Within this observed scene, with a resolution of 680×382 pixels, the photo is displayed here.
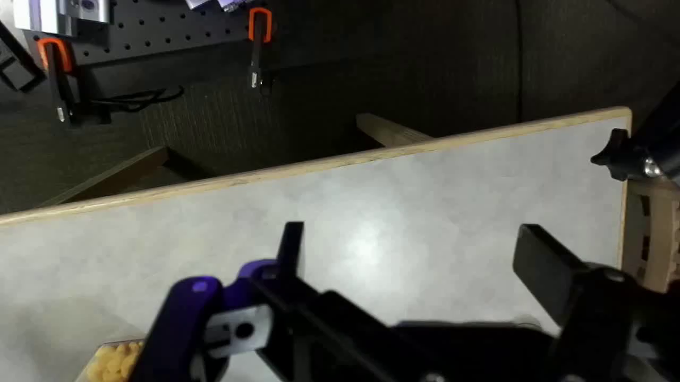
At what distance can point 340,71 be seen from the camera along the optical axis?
136.3 centimetres

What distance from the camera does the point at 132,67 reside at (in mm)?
523

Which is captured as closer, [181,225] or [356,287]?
[181,225]

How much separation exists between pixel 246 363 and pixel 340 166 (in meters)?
0.35

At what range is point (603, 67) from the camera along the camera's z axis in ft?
4.93

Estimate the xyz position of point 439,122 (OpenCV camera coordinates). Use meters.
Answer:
(0.367, -0.265, 1.460)

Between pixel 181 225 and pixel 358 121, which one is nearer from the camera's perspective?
pixel 181 225

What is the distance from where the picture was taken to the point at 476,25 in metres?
1.38

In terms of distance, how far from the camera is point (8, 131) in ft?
4.22

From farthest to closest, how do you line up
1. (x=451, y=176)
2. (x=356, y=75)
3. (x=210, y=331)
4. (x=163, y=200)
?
(x=356, y=75), (x=451, y=176), (x=163, y=200), (x=210, y=331)

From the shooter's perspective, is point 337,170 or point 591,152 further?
point 591,152

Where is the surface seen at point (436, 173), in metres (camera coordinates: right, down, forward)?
(0.145, -0.029, 0.592)

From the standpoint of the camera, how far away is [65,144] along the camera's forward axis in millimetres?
1319

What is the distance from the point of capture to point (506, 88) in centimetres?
146.3

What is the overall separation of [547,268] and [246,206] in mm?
480

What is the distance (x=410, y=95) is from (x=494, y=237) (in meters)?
0.89

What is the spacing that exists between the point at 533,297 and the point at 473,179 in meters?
0.26

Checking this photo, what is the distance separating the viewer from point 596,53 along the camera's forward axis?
1483mm

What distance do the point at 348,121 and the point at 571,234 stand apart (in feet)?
2.96

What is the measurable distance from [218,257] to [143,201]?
5.17 inches

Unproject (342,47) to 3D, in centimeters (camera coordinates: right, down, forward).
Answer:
(0.2, -20.2, 54.1)

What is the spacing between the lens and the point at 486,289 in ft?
2.18

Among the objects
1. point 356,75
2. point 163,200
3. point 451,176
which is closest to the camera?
point 163,200
